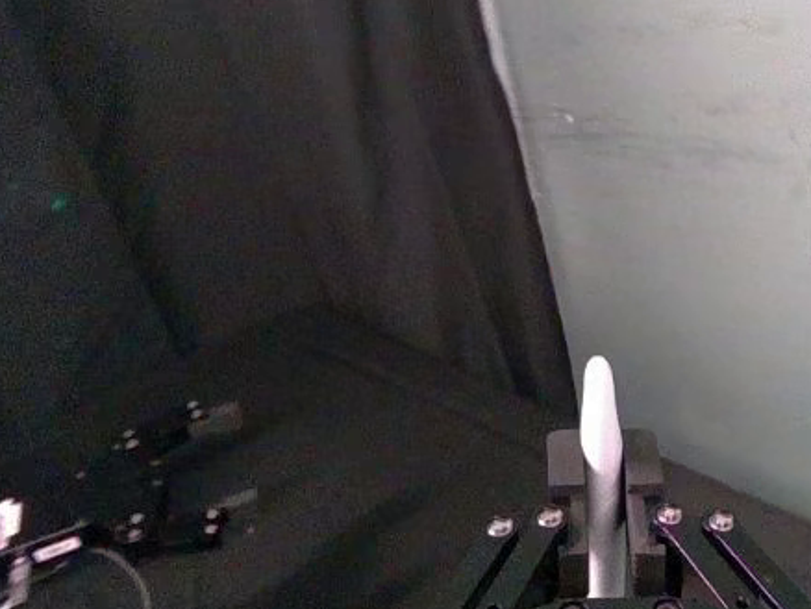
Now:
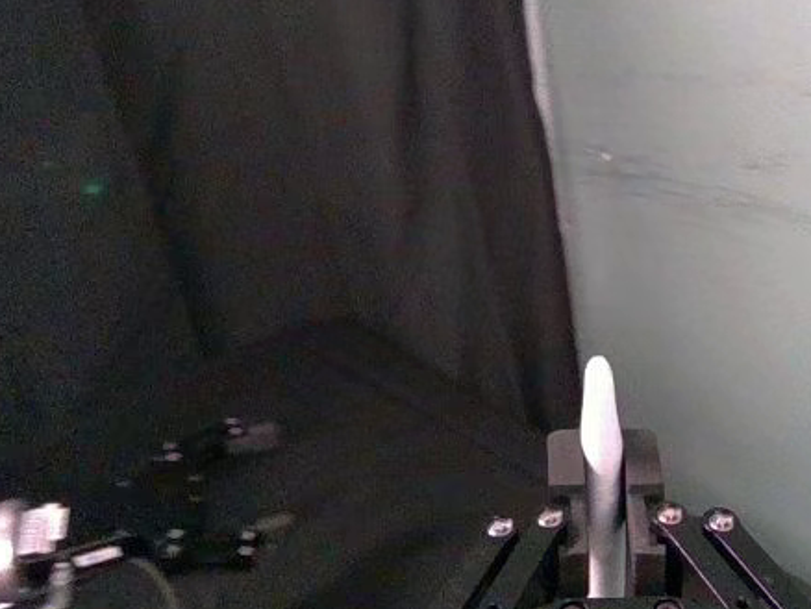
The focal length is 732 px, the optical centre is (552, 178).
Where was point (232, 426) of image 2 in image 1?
[193, 409]
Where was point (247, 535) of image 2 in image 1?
[211, 514]
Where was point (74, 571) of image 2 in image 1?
[33, 565]
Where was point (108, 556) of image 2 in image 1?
[68, 547]
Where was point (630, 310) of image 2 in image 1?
[609, 271]
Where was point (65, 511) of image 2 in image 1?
[20, 506]
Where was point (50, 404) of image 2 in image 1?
[25, 417]
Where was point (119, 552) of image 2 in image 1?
[78, 542]
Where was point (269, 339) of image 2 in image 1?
[246, 334]
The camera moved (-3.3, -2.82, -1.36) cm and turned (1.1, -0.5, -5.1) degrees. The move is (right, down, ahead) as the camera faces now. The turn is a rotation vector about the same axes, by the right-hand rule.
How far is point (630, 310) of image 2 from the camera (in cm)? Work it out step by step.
In image 1: (609, 271)
Lens distortion: small
Without the rotation = (609, 271) rotated by (-1.1, 0.5, 5.1) degrees = (606, 290)
Disparity in x = 606 - 630 = -24 px
Pixels from centre = 606 - 552 = 54 px
Depth = (focal length * move right - pixels from centre * move ahead) / disparity = (732 * (-3.3) - 54 * (-1.36)) / (-24) = (-2415.6 - (-73.44)) / (-24) = -2342.16 / (-24) = 97.6 cm
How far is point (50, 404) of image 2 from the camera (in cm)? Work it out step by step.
In image 1: (25, 417)
Lens distortion: small
Without the rotation = (25, 417) rotated by (-1.1, 0.5, 5.1) degrees = (12, 383)
Disparity in x = 12 - 50 = -38 px
Pixels from centre = 12 - 552 = -540 px
Depth = (focal length * move right - pixels from centre * move ahead) / disparity = (732 * (-3.3) - (-540) * (-1.36)) / (-38) = (-2415.6 - 734.4) / (-38) = -3150 / (-38) = 82.9 cm
